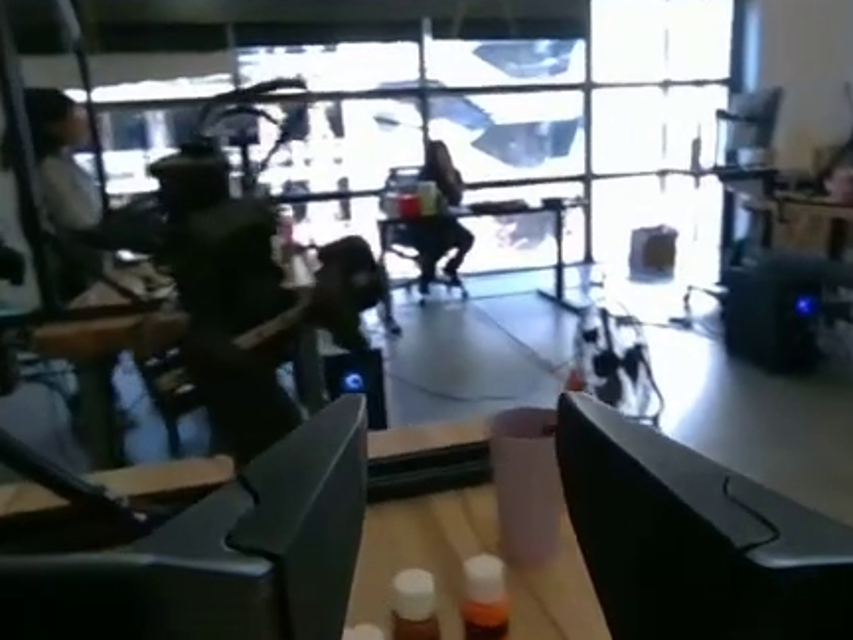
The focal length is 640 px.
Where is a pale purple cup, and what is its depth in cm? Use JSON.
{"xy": [522, 429], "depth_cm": 61.0}
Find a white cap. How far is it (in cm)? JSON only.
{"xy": [411, 581], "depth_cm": 42.9}
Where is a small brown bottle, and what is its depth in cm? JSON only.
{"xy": [415, 627], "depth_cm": 42.2}
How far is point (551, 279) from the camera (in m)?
4.938
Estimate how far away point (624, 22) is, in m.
4.585
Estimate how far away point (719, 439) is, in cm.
262.1
